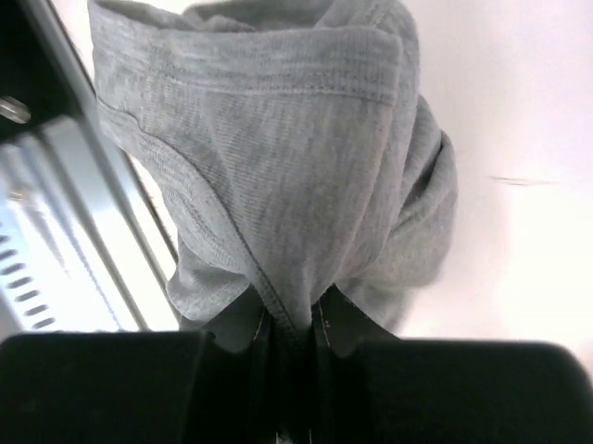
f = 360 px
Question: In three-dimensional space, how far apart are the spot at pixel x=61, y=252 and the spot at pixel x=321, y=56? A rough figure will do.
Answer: 24 cm.

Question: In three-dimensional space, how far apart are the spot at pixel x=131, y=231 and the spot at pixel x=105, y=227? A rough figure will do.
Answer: 2 cm.

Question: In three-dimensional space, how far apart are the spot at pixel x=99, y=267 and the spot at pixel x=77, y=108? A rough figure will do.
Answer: 11 cm.

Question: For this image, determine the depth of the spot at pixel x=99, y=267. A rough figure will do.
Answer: 26 cm.

